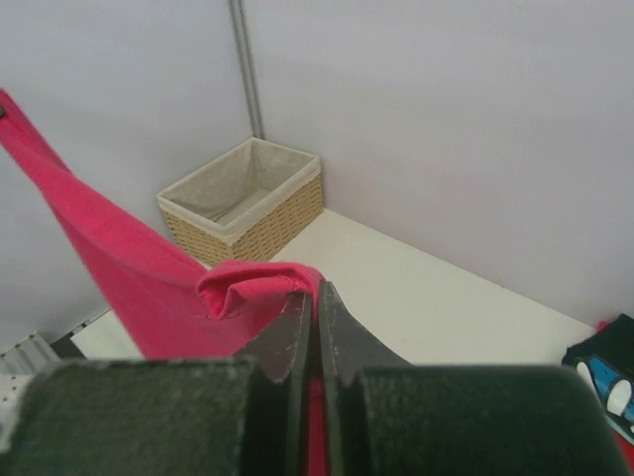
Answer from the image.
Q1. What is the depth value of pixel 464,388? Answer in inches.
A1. 1.3 in

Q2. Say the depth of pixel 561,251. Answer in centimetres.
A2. 76.4 cm

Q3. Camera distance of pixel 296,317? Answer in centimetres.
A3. 10.4 cm

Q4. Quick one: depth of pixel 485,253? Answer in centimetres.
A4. 87.7 cm

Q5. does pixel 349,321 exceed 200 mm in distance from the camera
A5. no

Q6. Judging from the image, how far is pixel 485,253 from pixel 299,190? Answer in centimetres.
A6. 47.7 cm

